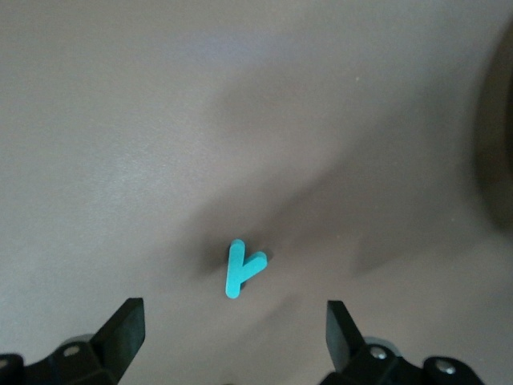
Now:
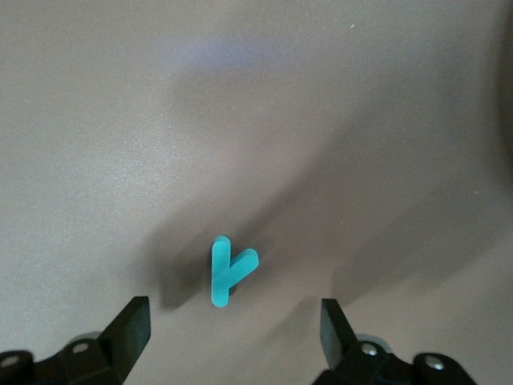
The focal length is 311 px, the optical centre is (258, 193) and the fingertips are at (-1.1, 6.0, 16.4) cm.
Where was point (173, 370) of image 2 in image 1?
[187, 349]
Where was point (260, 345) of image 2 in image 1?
[260, 330]
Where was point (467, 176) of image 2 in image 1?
[446, 204]
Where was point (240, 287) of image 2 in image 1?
[249, 282]
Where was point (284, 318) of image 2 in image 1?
[285, 310]
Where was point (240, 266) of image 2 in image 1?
[251, 266]
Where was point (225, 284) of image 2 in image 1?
[238, 279]
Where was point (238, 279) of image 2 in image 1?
[248, 276]
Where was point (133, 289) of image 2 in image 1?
[162, 278]
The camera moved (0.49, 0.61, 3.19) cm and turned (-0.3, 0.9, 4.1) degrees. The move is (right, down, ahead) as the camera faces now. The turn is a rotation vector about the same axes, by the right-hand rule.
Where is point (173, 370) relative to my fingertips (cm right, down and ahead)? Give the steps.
Match in image 1: (187, 349)
Lens distortion: small
Without the rotation = (187, 349) rotated by (0.3, -0.9, -4.1) degrees = (193, 352)
Shift in x = 193 - 173 = 20 px
Pixels from centre = 193 - 258 = -65 px
Depth = (focal length * move right - pixels from centre * move ahead) / shift = (311 * 0.49 - (-65) * 3.19) / 20 = (152.39 - (-207.35)) / 20 = 359.74 / 20 = 18.0 cm
Right of the camera = (x - centre x) * depth / focal length = (173 - 258) * 18.0 / 311 = -4.9 cm
Down from the camera = (y - centre y) * depth / focal length = (370 - 193) * 18.0 / 311 = 10.2 cm
Offset = (right, down, depth) - fingertips = (-4.9, 10.2, 18.0) - (-1.1, 6.0, 16.4) = (-3.8, 4.2, 1.6) cm
Between the fingers? no
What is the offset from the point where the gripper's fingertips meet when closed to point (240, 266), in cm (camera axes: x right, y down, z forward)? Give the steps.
Match in image 1: (251, 266)
Lens distortion: small
Without the rotation = (251, 266) rotated by (0.3, -0.9, -4.1) degrees = (251, 265)
Shift in x = 251 - 240 = 11 px
Pixels from centre = 251 - 258 = -7 px
Depth = (focal length * move right - pixels from centre * move ahead) / shift = (311 * 0.49 - (-7) * 3.19) / 11 = (152.39 - (-22.33)) / 11 = 174.72 / 11 = 15.9 cm
Right of the camera = (x - centre x) * depth / focal length = (240 - 258) * 15.9 / 311 = -0.9 cm
Down from the camera = (y - centre y) * depth / focal length = (266 - 193) * 15.9 / 311 = 3.7 cm
Offset = (right, down, depth) - fingertips = (-0.9, 3.7, 15.9) - (-1.1, 6.0, 16.4) = (0.2, -2.3, -0.5) cm
Between the fingers? no
